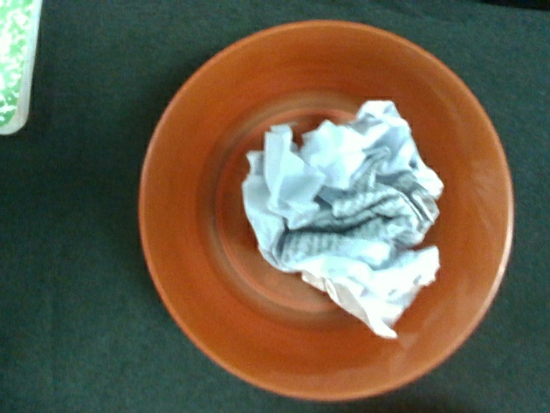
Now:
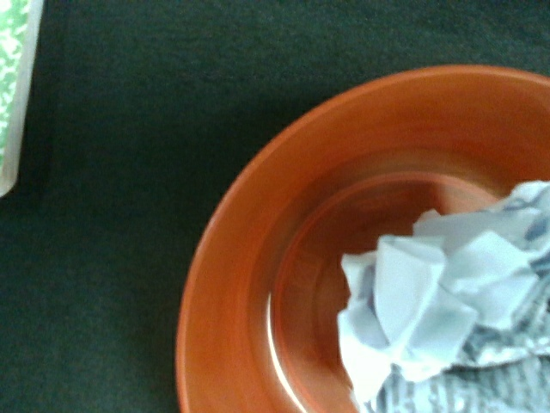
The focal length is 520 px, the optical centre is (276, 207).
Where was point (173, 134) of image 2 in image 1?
[140, 83]
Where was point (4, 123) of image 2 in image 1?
[18, 75]
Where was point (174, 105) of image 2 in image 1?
[141, 62]
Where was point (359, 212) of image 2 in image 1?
hidden
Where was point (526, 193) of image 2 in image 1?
[369, 108]
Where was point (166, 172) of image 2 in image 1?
[136, 111]
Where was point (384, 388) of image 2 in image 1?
[279, 239]
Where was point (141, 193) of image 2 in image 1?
[118, 127]
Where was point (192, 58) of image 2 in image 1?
[153, 27]
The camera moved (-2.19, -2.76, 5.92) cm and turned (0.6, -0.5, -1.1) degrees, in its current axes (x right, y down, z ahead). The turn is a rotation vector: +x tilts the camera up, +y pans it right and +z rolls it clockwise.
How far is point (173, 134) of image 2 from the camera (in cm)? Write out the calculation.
Match in image 1: (140, 83)
Lens distortion: small
With the camera's turn undone = (140, 83) rotated by (-0.6, 0.5, 1.1) degrees = (148, 86)
Shift in y = 86 − 134 = -48 px
Pixels from centre = 86 − 207 = -121 px
Depth = (focal length × move down − pixels from centre × move ahead) ÷ shift = (520 × (-2.76) − (-121) × 5.92) ÷ (-48) = (-1435.2 − (-716.32)) ÷ (-48) = -718.88 ÷ (-48) = 15.0 cm
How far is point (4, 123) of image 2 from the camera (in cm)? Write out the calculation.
Match in image 1: (18, 75)
Lens distortion: small
With the camera's turn undone = (18, 75) rotated by (-0.6, 0.5, 1.1) degrees = (27, 76)
Shift in y = 76 − 123 = -47 px
Pixels from centre = 76 − 207 = -131 px
Depth = (focal length × move down − pixels from centre × move ahead) ÷ shift = (520 × (-2.76) − (-131) × 5.92) ÷ (-47) = (-1435.2 − (-775.52)) ÷ (-47) = -659.68 ÷ (-47) = 14.0 cm
